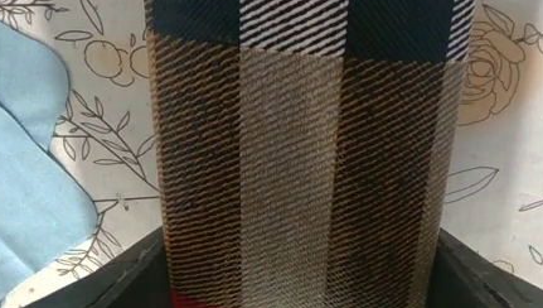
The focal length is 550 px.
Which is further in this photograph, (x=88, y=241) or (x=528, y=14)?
(x=88, y=241)

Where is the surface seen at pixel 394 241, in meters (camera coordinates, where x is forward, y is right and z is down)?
(0.106, 0.025, 0.017)

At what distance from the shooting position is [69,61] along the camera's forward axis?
0.444 ft

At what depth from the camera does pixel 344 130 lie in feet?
0.316

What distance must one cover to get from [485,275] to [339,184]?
0.106 feet

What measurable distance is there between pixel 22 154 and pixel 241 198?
7.3 centimetres

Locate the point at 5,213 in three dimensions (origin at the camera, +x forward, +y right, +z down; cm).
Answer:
(15.5, -7.4, 1.7)

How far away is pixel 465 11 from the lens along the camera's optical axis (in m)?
0.090

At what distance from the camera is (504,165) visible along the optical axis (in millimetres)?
139

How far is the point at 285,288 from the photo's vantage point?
0.112m

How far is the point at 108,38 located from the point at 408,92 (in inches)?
2.96

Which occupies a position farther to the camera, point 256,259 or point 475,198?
point 475,198

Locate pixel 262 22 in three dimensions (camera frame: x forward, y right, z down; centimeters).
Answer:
(9.1, -0.1, -2.2)

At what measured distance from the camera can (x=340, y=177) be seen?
10.0 cm

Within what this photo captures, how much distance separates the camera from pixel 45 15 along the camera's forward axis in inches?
5.15

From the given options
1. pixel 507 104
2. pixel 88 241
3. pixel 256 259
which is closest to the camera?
pixel 256 259

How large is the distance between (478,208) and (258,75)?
8.3cm

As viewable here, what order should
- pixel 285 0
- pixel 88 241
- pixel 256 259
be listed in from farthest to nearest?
pixel 88 241
pixel 256 259
pixel 285 0

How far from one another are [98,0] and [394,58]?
7.4 centimetres

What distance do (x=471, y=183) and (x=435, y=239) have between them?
3.7 cm

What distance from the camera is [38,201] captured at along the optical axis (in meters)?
0.153

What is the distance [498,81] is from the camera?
0.130m

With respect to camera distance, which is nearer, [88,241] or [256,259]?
[256,259]
